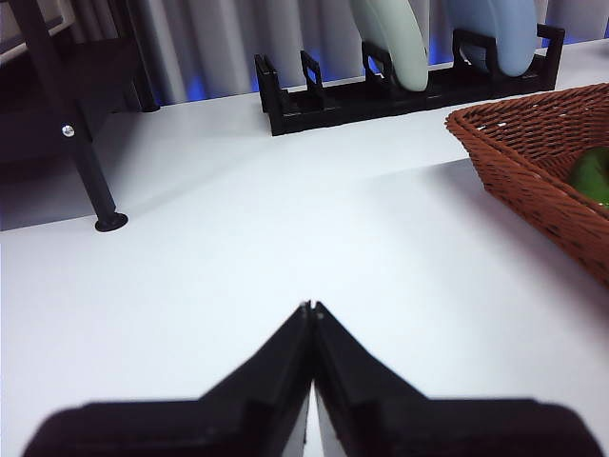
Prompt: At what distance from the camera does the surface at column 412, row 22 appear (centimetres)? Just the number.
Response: 49

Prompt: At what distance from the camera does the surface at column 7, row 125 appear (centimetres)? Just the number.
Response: 33

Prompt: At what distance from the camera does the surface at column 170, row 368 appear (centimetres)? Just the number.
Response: 25

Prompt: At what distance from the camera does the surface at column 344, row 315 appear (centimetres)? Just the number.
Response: 27

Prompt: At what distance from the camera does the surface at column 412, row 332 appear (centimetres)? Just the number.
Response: 26

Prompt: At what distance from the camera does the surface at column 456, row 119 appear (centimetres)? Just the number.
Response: 36

